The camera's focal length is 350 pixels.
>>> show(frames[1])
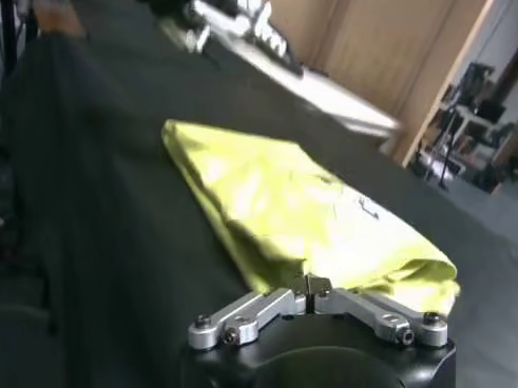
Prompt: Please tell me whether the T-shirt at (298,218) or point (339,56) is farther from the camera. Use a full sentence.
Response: Depth comparison of the T-shirt at (298,218) and point (339,56): the farther is point (339,56).

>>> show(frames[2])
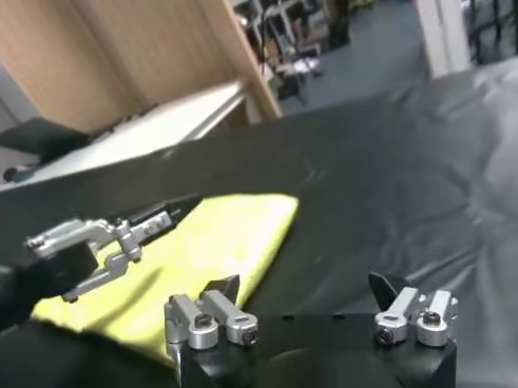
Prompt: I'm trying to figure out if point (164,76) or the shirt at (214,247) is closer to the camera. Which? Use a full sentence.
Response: When point (164,76) and the shirt at (214,247) are compared by distance to the camera, the closer is the shirt at (214,247).

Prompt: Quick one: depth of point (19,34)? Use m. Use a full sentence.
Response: Seen from the camera, point (19,34) lies at a depth of 1.9 m.

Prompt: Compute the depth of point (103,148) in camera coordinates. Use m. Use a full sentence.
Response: The photo places point (103,148) at a depth of 1.4 m.

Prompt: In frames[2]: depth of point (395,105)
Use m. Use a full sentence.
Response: The z-distance from the camera to point (395,105) is 0.5 m.

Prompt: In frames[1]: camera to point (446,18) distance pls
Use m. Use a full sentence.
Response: Point (446,18) appears at a camera distance of 1.4 m.

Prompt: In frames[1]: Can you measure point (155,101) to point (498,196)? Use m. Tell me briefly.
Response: Straight-line distance, point (155,101) to point (498,196): 5.0 m.

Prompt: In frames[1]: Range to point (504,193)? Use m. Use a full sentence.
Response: The estimated depth of point (504,193) from the camera is 4.5 m.

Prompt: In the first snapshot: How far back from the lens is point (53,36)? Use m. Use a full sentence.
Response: Point (53,36) has a depth from the camera of 0.6 m.

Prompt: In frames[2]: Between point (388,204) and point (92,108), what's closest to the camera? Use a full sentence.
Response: Looking at point (388,204) and point (92,108), the camera sits closer to point (388,204).

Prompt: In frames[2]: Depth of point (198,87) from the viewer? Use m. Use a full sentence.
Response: Looking through the camera, point (198,87) is about 1.7 m away.

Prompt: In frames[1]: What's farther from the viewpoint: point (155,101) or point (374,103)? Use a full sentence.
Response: Given point (155,101) and point (374,103), the farther one from the lens is point (374,103).

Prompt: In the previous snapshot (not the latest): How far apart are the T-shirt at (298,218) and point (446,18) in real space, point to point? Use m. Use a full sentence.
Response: The distance of the T-shirt at (298,218) from point (446,18) is about 1.5 m.

